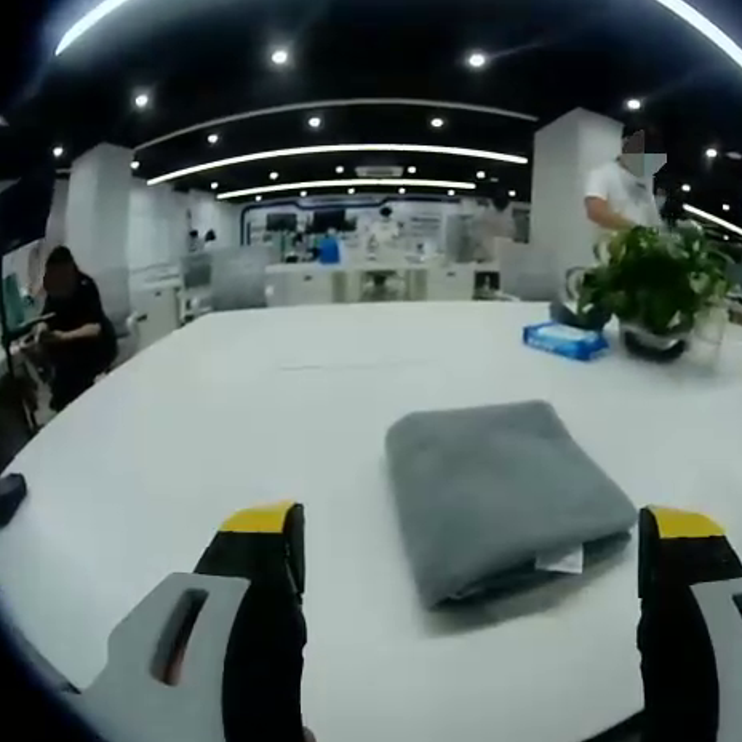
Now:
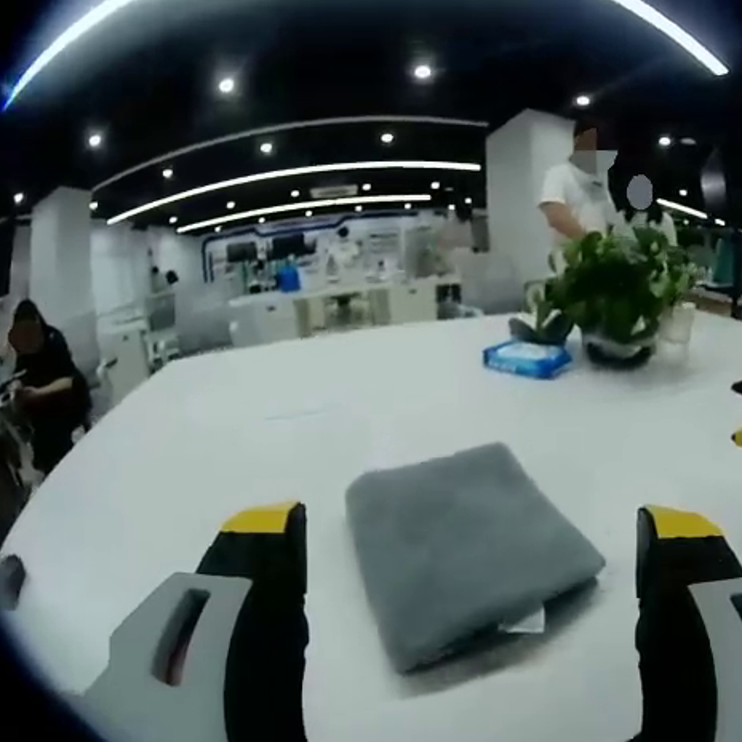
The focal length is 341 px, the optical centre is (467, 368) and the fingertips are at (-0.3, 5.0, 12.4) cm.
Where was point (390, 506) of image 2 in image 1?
[432, 445]
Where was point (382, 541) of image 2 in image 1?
[421, 476]
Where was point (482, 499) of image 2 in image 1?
[523, 447]
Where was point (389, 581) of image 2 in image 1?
[425, 514]
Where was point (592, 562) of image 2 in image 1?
[629, 514]
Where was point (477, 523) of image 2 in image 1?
[517, 468]
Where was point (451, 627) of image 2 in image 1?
[485, 564]
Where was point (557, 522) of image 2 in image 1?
[595, 474]
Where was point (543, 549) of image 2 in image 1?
[582, 497]
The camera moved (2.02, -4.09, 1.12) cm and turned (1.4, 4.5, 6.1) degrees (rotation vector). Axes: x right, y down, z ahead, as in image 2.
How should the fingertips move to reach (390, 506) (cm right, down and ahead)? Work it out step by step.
Match in image 1: (432, 445)
Lens distortion: too large to triangulate
Estimated depth ≈ 26.1 cm
Right of the camera ≈ -6.4 cm
Down from the camera ≈ 11.4 cm
From the fingertips = (right, down, depth) − fingertips = (-6.4, 11.4, 26.1) − (-0.3, 5.0, 12.4) = (-6.1, 6.4, 13.7) cm
Is that point where the fingertips would close? no
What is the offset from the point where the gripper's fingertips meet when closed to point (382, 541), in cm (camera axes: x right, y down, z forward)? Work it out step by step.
Match in image 1: (421, 476)
Lens distortion: too large to triangulate
Estimated depth ≈ 23.0 cm
Right of the camera ≈ -6.5 cm
Down from the camera ≈ 13.1 cm
From the fingertips = (right, down, depth) − fingertips = (-6.5, 13.1, 23.0) − (-0.3, 5.0, 12.4) = (-6.2, 8.1, 10.6) cm
Is that point where the fingertips would close? no
